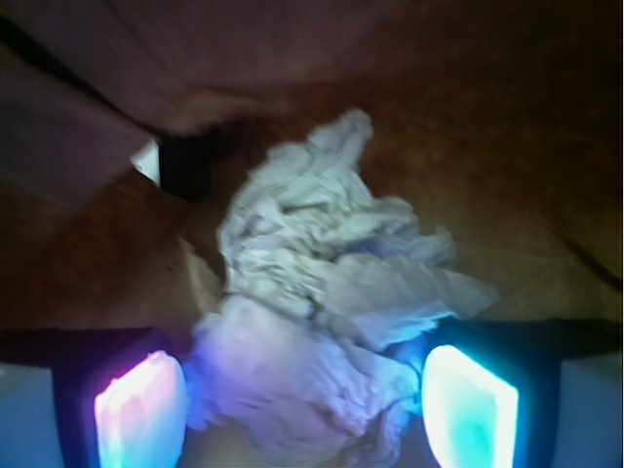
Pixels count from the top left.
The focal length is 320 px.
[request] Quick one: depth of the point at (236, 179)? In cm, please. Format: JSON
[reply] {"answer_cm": 10}
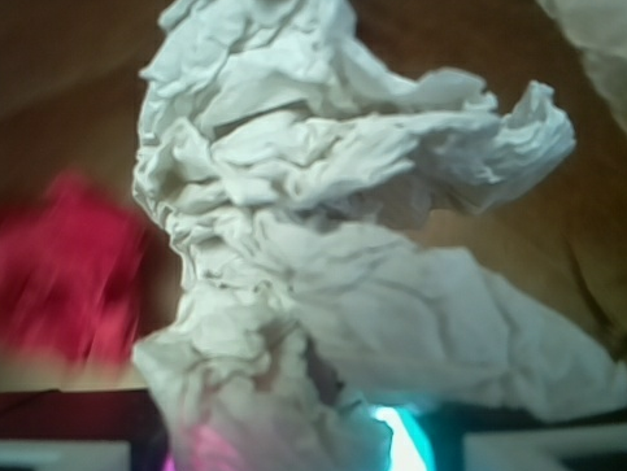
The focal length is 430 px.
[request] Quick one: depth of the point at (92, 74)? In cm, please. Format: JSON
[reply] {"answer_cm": 11}
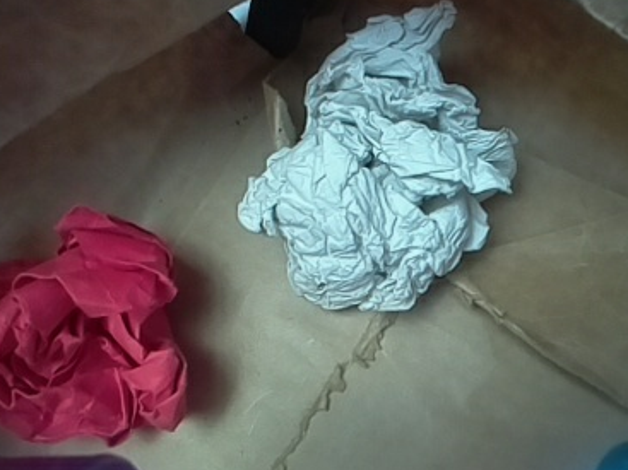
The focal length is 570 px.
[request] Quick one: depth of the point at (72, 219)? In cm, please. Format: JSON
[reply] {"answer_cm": 14}
